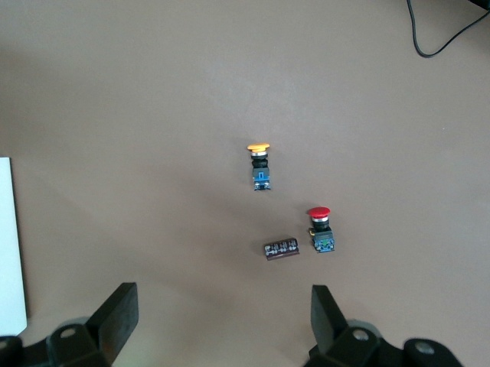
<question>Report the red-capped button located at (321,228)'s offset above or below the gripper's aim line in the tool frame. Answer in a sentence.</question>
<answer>In the gripper's own frame, the vertical correction needed to align with the red-capped button located at (321,228) is 62 mm down.</answer>
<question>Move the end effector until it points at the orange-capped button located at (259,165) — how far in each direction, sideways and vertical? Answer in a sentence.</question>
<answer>The gripper is lined up with the orange-capped button located at (259,165) once it moves 37 mm to the right and 52 mm up.</answer>
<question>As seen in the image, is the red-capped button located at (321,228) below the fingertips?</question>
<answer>No.</answer>
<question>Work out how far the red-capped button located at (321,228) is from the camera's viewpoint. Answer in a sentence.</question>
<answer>The estimated depth of the red-capped button located at (321,228) from the camera is 537 mm.</answer>
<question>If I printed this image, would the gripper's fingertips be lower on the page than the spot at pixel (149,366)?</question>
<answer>No.</answer>
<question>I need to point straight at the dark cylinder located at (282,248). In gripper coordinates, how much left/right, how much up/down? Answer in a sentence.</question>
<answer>To center the dark cylinder located at (282,248) on the tool axis, the gripper moves 78 mm to the right and 100 mm down.</answer>
